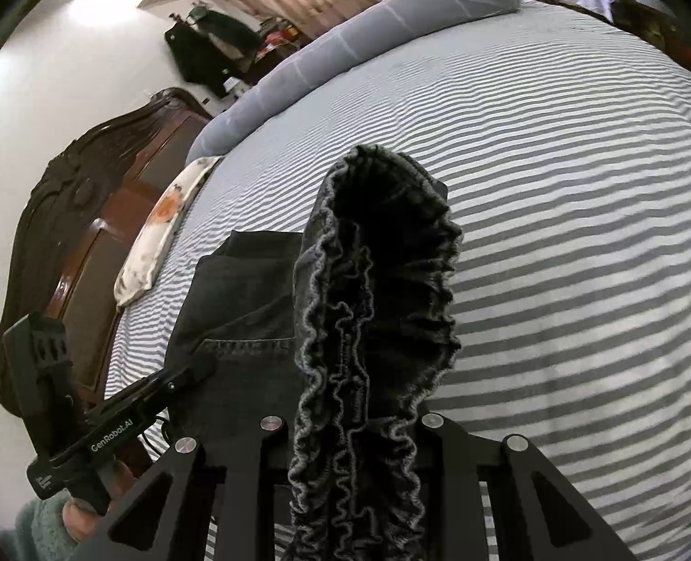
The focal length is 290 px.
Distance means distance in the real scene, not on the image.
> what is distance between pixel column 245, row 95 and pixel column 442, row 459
Around 49.3 inches.
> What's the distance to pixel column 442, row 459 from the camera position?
Around 2.4 inches.
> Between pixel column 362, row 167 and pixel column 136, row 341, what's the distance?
Around 32.1 inches.
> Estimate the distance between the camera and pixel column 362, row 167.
Around 3.2 inches.
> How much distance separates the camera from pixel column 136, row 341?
Around 24.4 inches.
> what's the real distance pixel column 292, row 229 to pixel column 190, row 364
Around 9.7 inches.
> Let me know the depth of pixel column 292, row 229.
Around 15.1 inches.
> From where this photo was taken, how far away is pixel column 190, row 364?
Around 7.0 inches.
